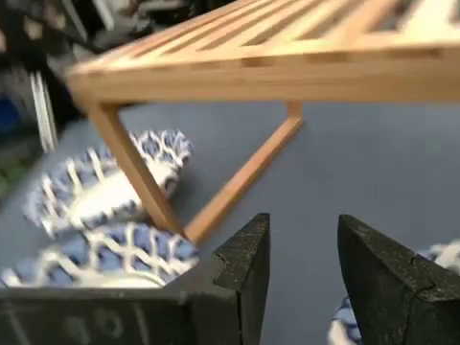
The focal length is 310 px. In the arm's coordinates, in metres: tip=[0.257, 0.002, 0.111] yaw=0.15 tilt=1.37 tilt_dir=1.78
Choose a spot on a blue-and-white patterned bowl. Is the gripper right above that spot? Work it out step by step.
Blue-and-white patterned bowl: at (83, 197)
Spot straight below the gripper: (336, 339)
Error right in the image ≈ -0.260 m
Error up in the image ≈ 0.203 m
Image right, in the arm's axes = (cos(yaw), sin(yaw)) = (cos(0.15), sin(0.15)) = (0.989, 0.149)
Image up, in the arm's axes = (-sin(yaw), cos(yaw)) = (-0.149, 0.989)
Move = error right × image right + error up × image up = -0.260 × (0.989, 0.149) + 0.203 × (-0.149, 0.989) = (-0.287, 0.162) m
Target = tip + move = (0.257, 0.002) + (-0.287, 0.162) = (-0.030, 0.164) m
Distance to move = √((-0.287)² + 0.162²) = 0.330 m
Lined up (within 0.02 m)? 0.330 ≥ 0.02, so no
